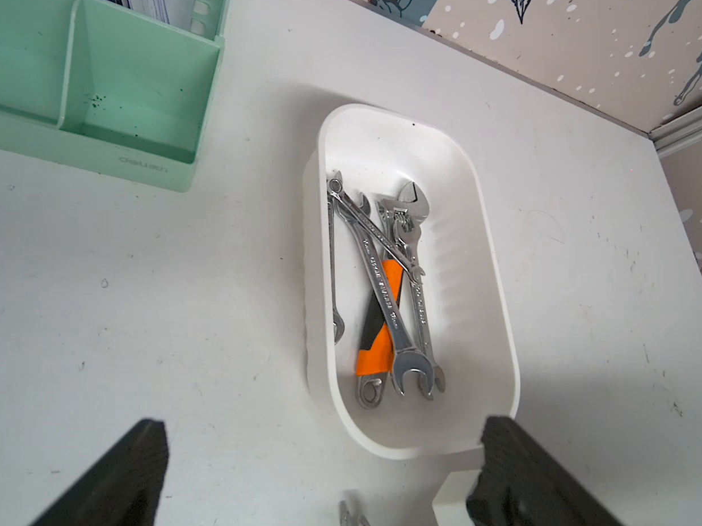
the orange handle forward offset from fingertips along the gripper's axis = 0.166 metres
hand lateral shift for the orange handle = right 0.041 metres
